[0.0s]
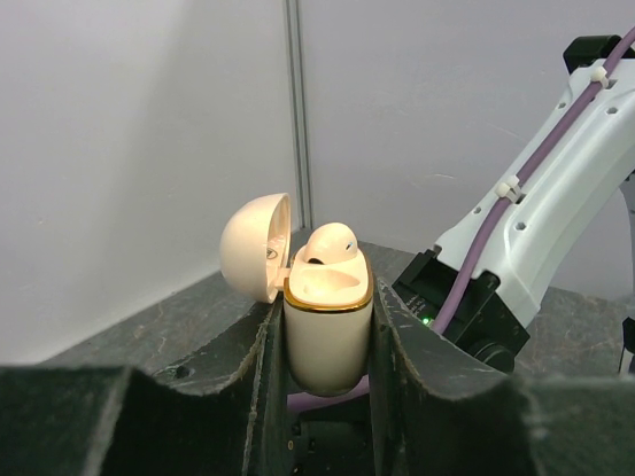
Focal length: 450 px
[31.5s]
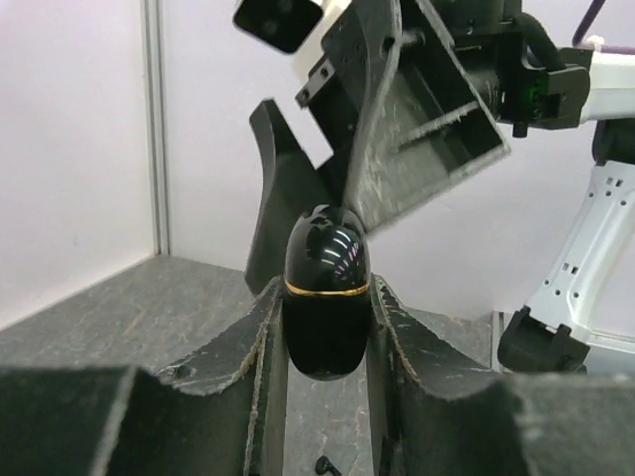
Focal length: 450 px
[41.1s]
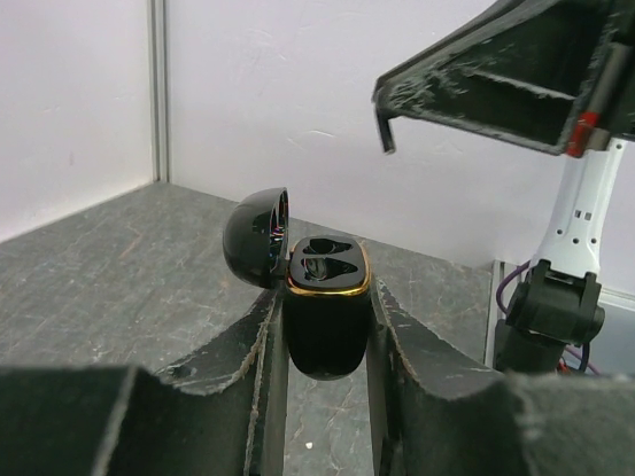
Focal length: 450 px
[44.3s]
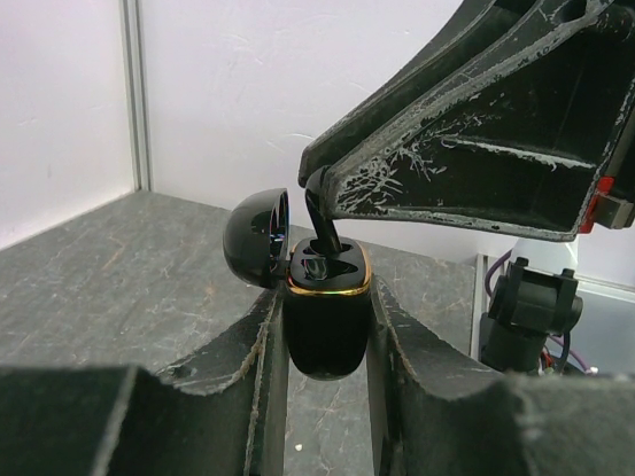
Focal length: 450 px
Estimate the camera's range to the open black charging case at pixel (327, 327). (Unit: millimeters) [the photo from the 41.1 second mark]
129mm.
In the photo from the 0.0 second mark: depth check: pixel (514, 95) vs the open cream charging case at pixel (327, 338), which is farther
Pixel (514, 95).
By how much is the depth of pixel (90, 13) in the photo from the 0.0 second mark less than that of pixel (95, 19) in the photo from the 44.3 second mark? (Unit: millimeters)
131mm.
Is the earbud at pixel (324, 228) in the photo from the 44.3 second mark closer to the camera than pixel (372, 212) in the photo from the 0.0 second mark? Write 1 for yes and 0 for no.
1
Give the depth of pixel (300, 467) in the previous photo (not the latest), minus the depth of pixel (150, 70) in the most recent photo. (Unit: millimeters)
-500mm.
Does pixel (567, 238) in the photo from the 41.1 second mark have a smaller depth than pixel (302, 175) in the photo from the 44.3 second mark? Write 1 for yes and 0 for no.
0
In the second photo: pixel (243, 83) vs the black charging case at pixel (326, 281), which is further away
Pixel (243, 83).
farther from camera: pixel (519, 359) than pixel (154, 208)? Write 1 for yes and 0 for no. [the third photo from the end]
0
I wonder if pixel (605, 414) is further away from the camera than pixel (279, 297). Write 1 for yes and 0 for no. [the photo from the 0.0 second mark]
0
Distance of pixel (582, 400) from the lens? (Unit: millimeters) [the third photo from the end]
32mm.
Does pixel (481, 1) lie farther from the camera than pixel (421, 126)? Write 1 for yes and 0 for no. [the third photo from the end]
1
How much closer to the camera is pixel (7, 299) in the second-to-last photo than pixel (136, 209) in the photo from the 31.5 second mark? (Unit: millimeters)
390mm.
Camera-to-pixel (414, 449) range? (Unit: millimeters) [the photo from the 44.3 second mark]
61mm.
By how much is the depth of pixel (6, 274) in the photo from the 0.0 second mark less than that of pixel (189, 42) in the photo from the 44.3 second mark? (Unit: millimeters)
196mm.
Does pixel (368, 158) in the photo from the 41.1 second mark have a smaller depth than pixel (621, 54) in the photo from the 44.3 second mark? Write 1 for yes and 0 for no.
0
